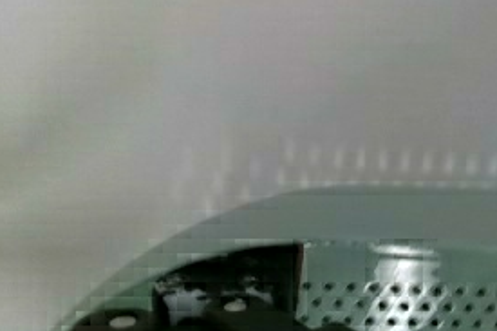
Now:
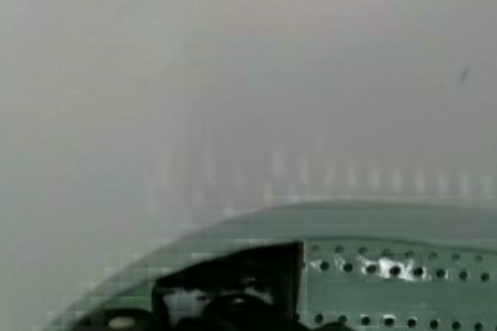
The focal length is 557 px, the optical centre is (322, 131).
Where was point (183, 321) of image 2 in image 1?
on the gripper
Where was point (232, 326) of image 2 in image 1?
on the gripper
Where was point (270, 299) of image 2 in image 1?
on the gripper
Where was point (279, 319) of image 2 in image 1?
on the gripper
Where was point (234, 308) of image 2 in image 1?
on the gripper
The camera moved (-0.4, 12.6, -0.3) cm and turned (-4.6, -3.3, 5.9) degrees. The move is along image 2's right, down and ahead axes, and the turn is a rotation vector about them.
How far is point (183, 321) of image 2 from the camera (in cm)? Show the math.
Same point in image 1: it moves with the camera, so can't triangulate
Depth by eye ~ 10.5 cm
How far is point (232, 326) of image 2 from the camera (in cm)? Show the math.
Same point in image 1: it moves with the camera, so can't triangulate
Depth by eye ~ 9.4 cm
